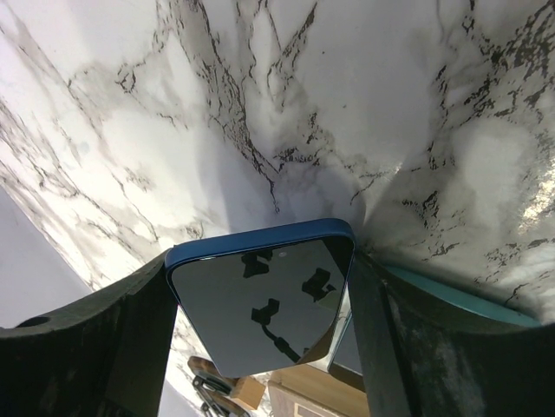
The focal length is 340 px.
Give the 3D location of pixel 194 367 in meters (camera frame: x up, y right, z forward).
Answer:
(-0.189, -0.103, 0.409)

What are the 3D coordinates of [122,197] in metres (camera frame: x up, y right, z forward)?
(0.008, -0.093, 0.201)

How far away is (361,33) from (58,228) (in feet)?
0.978

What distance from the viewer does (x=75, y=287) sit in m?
0.386

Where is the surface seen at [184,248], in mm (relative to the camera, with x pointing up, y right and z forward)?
(-13, -32, 115)

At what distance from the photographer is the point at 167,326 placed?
0.405ft

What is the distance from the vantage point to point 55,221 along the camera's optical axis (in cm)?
28.0

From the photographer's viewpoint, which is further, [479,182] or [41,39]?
[41,39]

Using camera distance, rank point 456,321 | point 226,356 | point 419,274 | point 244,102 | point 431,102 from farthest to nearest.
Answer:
1. point 226,356
2. point 419,274
3. point 244,102
4. point 431,102
5. point 456,321

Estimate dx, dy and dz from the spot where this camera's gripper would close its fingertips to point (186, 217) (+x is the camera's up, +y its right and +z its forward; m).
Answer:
(0.016, -0.045, 0.038)

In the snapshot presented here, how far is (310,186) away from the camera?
13.2 centimetres

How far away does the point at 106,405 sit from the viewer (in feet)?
0.265

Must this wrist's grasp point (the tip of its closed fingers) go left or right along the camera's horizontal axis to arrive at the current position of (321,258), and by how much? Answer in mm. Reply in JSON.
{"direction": "right", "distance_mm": 21}

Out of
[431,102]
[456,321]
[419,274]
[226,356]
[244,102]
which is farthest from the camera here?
[226,356]

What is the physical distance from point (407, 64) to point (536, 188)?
0.052 meters

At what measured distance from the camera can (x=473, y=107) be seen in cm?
8.8

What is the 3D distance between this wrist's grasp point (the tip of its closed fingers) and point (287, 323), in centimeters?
3.3

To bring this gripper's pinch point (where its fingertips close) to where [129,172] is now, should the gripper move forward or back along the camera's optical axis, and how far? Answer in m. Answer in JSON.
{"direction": "forward", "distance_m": 0.030}

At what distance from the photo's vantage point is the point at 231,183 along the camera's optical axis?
0.493 feet

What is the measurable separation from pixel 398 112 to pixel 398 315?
0.056m

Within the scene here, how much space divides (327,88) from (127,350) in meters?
0.093

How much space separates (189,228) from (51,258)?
0.787ft

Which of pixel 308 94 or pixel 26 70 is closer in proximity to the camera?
pixel 308 94

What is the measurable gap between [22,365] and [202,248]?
2.47 inches

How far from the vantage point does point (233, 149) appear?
135mm

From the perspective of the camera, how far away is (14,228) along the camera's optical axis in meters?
0.304

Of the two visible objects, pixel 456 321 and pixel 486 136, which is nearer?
pixel 456 321
